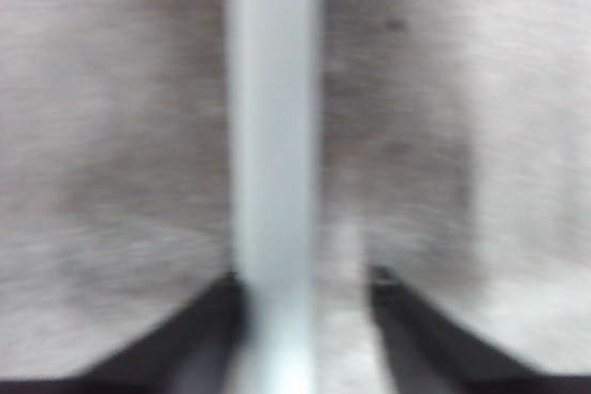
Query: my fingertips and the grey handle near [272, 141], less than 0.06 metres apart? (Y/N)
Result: Y
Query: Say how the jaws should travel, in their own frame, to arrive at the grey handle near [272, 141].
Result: 0.009 metres to the left, 0.040 metres up, 0.006 metres forward
